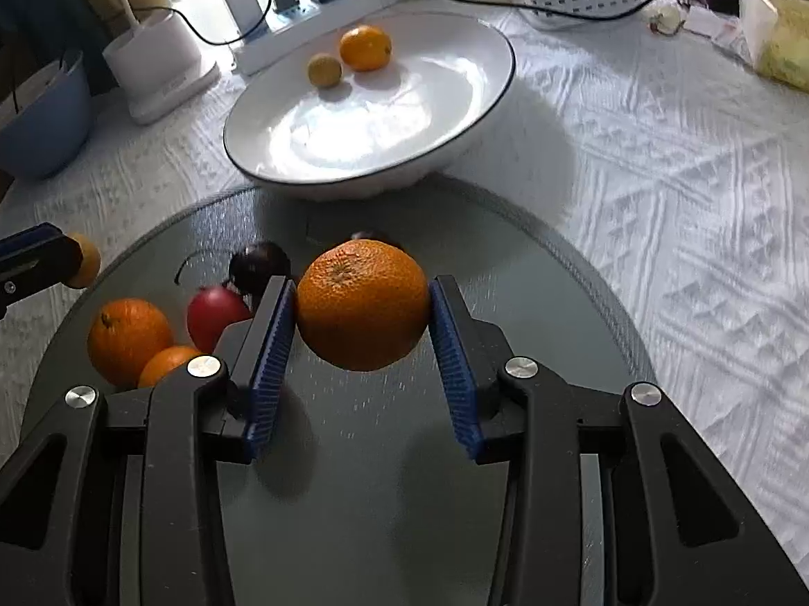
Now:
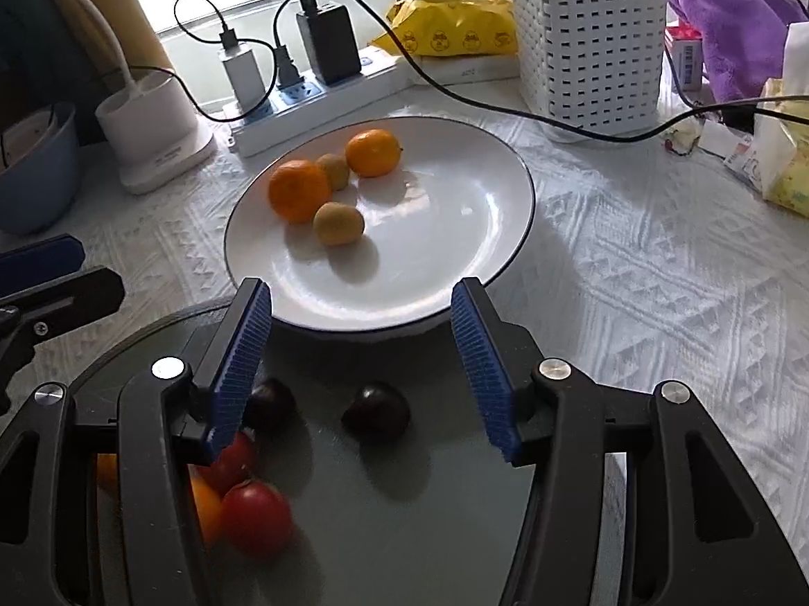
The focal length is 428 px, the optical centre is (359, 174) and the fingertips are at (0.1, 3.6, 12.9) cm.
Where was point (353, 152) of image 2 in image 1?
[345, 48]
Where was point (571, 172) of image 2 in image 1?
[557, 52]
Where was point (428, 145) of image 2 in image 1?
[417, 38]
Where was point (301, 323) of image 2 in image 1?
[295, 179]
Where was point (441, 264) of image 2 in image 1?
[432, 129]
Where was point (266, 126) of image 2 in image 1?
[265, 44]
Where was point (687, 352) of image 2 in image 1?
[687, 202]
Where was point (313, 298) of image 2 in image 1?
[310, 171]
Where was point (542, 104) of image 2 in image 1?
out of view
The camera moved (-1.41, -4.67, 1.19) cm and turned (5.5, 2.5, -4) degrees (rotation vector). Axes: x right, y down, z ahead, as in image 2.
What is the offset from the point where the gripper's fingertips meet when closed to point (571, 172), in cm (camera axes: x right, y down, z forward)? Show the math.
Match in image 1: (557, 52)
Lens distortion: too large to triangulate
Depth: about 25.7 cm
Right of the camera: about 13.9 cm
Down from the camera: about -0.1 cm
Offset = (right, down, depth) - fingertips = (13.9, -0.1, 25.7) - (0.1, 3.6, 12.9) = (13.8, -3.7, 12.8) cm
Is that point where the fingertips would close? no
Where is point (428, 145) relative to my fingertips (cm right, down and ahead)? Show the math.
Match in image 1: (417, 38)
Lens distortion: too large to triangulate
Depth: about 29.0 cm
Right of the camera = (x - centre x) * depth / focal length = (428 - 359) * 29.0 / 428 = 4.7 cm
Down from the camera = (y - centre y) * depth / focal length = (145 - 174) * 29.0 / 428 = -2.0 cm
Offset = (right, down, depth) - fingertips = (4.7, -2.0, 29.0) - (0.1, 3.6, 12.9) = (4.6, -5.6, 16.1) cm
Is that point where the fingertips would close? no
